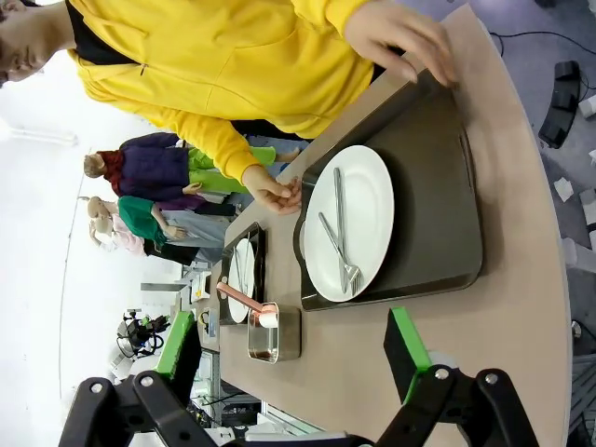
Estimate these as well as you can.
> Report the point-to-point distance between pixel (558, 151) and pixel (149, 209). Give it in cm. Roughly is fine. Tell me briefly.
About 267 cm, straight-line.
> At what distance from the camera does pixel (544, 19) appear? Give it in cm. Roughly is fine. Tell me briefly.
About 94 cm from the camera.
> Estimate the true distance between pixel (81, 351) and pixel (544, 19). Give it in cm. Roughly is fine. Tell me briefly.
About 505 cm, straight-line.
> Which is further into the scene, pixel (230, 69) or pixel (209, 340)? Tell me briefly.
Pixel (209, 340) sits farther back.
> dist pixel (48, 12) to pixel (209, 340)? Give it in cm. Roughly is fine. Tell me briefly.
Around 211 cm.
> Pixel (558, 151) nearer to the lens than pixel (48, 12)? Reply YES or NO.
NO
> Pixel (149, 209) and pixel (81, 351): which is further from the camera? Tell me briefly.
Farther: pixel (81, 351)
